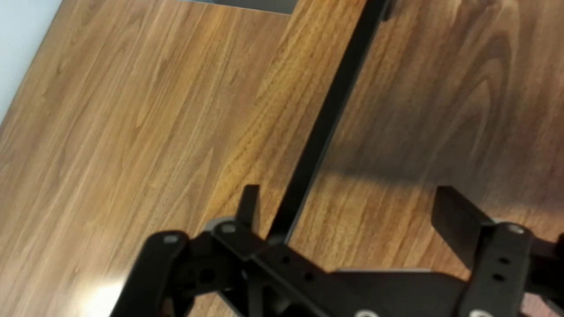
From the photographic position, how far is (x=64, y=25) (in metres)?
0.597

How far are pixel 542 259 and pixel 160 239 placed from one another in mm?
128

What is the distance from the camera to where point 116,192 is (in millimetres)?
439

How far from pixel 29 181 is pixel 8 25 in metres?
0.288

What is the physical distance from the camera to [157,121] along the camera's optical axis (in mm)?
440

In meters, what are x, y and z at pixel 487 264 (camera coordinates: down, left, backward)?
(0.029, -0.056, -0.089)

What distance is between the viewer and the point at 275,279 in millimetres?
85

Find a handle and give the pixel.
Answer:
[328,126]

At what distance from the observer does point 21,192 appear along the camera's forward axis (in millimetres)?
526

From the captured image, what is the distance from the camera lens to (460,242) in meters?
0.136

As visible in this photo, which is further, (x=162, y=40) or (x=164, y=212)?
(x=162, y=40)

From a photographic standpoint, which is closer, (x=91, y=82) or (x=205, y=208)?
(x=205, y=208)

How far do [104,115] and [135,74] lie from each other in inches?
3.07

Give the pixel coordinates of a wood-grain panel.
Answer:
[409,145]

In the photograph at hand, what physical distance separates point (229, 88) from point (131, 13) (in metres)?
0.263

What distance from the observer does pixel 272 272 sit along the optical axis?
8.6 centimetres

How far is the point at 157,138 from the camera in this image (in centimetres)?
43.2

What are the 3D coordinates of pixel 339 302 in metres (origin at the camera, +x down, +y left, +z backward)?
(0.032, -0.012, -0.073)

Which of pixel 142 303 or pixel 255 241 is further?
pixel 255 241
